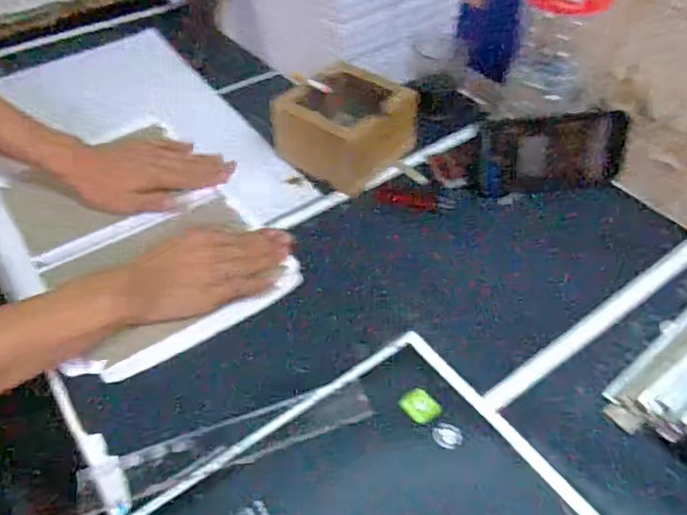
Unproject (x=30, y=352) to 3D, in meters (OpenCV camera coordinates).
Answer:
(-0.258, 0.078, 0.478)

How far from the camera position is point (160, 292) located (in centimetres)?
54.9

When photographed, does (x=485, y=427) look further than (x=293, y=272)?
No

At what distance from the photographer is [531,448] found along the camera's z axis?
0.453m

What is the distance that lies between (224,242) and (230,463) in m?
0.231

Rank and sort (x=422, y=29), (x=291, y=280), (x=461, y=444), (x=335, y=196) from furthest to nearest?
(x=422, y=29)
(x=335, y=196)
(x=291, y=280)
(x=461, y=444)

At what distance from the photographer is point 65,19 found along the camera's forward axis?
912mm

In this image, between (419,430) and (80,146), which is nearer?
(419,430)

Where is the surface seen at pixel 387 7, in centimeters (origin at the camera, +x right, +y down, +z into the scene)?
(5.5, -31.1, 71.6)

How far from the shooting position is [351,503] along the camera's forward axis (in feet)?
1.404

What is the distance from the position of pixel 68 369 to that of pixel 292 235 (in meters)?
0.244

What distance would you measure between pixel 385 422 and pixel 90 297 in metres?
0.284

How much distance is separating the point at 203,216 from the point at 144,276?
0.333 ft

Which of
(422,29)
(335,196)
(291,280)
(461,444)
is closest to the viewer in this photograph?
(461,444)

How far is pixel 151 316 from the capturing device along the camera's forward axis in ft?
1.754

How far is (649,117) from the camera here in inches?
25.77

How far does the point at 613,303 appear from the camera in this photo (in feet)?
1.827

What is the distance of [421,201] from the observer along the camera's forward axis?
2.162 feet

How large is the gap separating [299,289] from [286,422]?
0.144 m

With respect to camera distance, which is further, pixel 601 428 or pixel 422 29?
pixel 422 29

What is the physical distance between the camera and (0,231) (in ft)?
1.967

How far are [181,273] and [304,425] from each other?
0.200 metres

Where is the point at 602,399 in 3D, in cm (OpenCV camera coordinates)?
(21.5, 11.8, 48.1)
